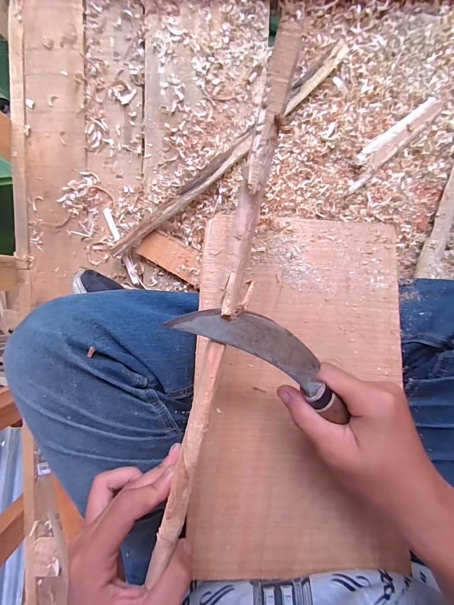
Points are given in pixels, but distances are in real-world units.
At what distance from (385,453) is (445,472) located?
16.4 cm

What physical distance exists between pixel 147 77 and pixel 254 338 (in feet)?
1.47

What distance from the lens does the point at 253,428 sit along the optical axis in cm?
27.5

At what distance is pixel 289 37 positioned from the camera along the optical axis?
5.99 inches

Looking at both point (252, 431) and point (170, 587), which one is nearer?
point (170, 587)

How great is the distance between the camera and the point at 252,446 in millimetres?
272

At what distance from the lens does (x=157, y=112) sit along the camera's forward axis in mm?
440

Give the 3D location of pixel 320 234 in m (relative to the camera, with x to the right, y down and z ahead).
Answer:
(0.096, -0.069, 0.307)

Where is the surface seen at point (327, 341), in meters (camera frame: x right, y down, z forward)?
(0.097, 0.038, 0.292)

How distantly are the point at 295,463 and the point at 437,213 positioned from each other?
1.319 ft

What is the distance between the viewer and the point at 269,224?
30.1 cm

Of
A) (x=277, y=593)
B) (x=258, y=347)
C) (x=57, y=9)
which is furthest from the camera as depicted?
(x=57, y=9)

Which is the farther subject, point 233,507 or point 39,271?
point 39,271

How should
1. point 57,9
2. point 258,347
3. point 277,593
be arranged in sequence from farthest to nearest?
1. point 57,9
2. point 277,593
3. point 258,347

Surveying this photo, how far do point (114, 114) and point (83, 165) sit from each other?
0.09 metres

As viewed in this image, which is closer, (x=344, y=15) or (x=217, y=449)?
(x=217, y=449)

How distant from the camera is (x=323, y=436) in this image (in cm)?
20.3

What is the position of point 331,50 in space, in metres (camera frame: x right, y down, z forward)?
(0.147, -0.353, 0.421)

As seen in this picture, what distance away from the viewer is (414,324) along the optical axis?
0.30m

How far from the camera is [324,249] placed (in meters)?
0.30

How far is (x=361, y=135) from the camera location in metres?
0.44

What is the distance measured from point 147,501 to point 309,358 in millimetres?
147

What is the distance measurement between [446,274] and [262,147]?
412 mm
